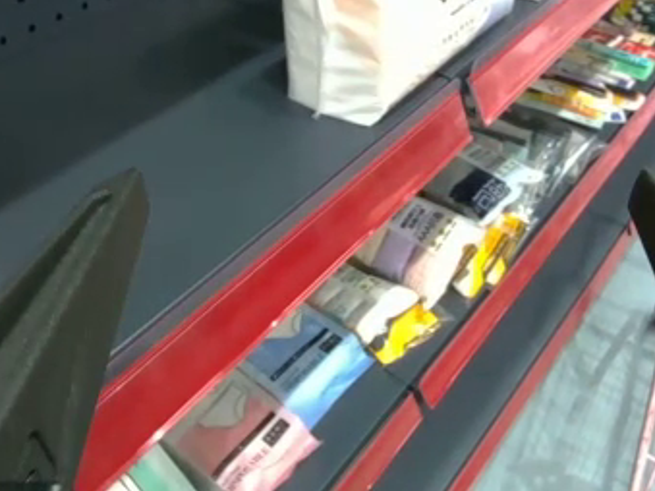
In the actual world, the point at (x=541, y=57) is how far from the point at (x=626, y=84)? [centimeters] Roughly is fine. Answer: 78 centimetres
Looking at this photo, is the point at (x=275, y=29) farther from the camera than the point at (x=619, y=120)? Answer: no
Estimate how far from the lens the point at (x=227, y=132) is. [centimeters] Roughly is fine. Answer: 42 centimetres
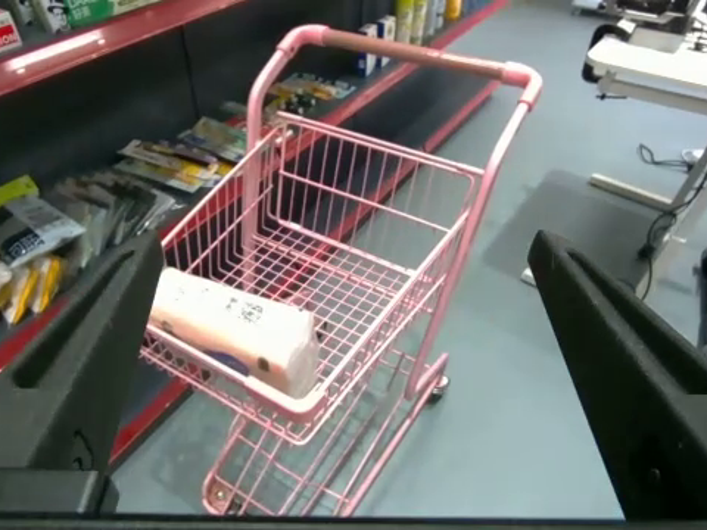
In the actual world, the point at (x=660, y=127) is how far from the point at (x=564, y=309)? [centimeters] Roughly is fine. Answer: 293 centimetres
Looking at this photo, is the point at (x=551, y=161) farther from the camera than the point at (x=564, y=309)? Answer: yes
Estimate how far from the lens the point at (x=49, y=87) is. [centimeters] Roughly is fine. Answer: 96 centimetres
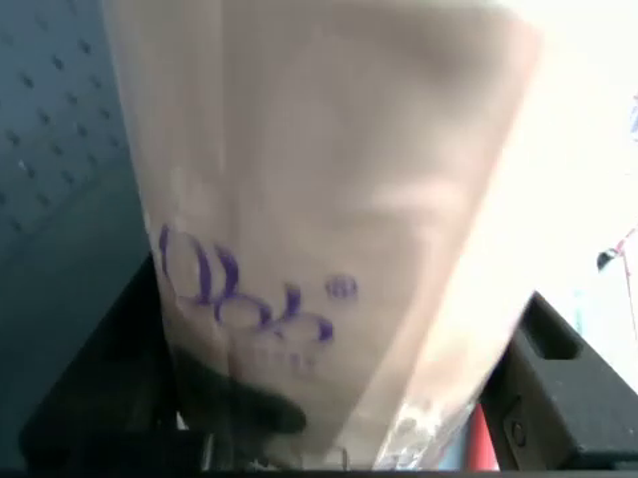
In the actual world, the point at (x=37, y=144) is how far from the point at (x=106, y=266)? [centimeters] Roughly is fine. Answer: 10 centimetres
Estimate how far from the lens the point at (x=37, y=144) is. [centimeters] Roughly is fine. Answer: 29 centimetres
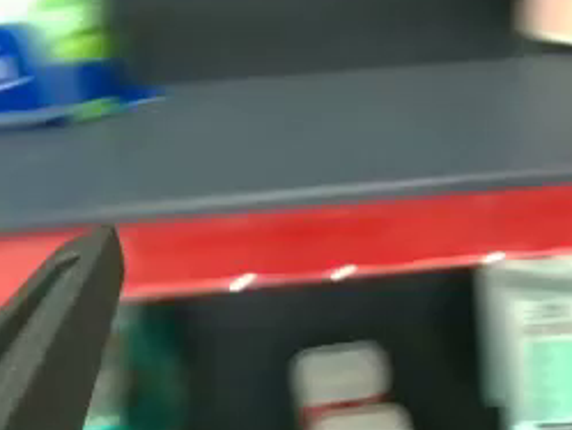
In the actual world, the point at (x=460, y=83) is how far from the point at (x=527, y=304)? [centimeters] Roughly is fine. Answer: 32 centimetres
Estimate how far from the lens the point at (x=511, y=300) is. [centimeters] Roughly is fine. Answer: 74 centimetres
